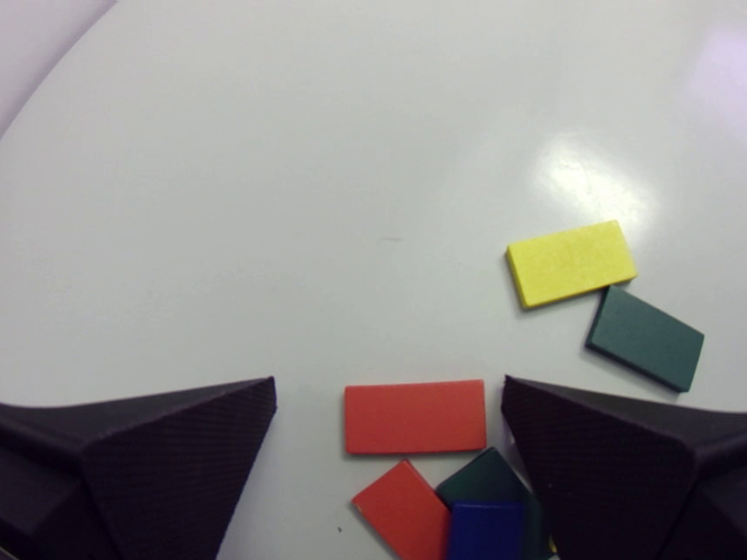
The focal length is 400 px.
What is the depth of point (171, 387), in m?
0.130
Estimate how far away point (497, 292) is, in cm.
12.2
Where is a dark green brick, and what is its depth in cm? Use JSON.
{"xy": [491, 479], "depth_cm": 10.4}
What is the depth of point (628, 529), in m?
0.050
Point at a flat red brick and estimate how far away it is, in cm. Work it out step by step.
Pixel: (415, 417)
Endpoints: (344, 422), (485, 415)
Apparent span = sqrt((485 - 344)^2 + (422 - 415)^2) = 141 px
Physical span: about 4.2 cm
Distance = focal length * physical span / apparent span = 400 * 4.2 / 141 = 11.9 cm
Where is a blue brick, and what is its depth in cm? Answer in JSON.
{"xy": [480, 555], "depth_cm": 9.1}
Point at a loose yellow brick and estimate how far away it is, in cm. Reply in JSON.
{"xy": [571, 262], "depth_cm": 11.6}
